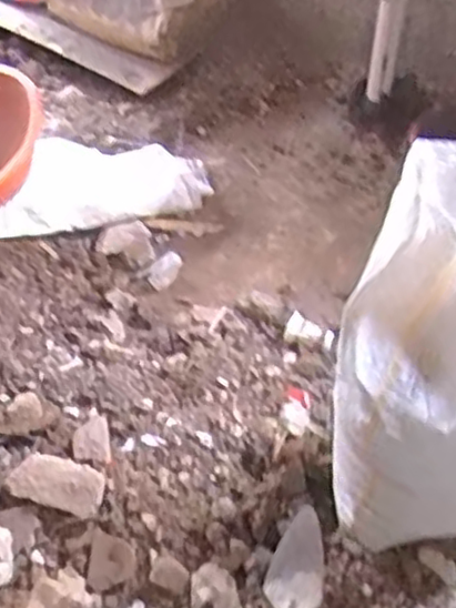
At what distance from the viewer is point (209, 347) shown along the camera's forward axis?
133.8cm

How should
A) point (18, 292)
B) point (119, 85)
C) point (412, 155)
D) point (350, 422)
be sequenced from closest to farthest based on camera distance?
point (412, 155), point (350, 422), point (18, 292), point (119, 85)

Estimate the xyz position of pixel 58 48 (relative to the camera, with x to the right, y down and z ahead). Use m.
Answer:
(-0.442, -0.665, 1.881)

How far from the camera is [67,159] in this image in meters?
1.61

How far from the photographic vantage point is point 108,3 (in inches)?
69.85

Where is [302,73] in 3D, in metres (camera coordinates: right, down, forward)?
(0.179, -0.566, 1.818)

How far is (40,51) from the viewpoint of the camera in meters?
1.91

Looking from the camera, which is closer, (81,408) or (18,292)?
(81,408)

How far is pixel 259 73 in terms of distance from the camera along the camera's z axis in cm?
182.8

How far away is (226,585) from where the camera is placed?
1.07 m

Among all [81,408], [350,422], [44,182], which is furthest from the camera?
[44,182]

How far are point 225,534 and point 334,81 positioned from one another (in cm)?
111.3

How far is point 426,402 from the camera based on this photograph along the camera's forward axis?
3.097 ft

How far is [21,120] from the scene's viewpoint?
1437 mm

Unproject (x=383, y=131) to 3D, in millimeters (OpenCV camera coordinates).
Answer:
(344, -387, 1672)

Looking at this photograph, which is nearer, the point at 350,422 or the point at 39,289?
the point at 350,422

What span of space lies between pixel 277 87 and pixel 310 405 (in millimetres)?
897

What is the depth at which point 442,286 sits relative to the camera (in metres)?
0.97

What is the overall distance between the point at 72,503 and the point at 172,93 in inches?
41.68

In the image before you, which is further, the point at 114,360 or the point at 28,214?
the point at 28,214

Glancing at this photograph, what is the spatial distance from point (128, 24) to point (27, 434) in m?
1.04

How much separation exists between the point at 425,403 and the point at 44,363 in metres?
0.67

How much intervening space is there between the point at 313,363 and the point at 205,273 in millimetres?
317
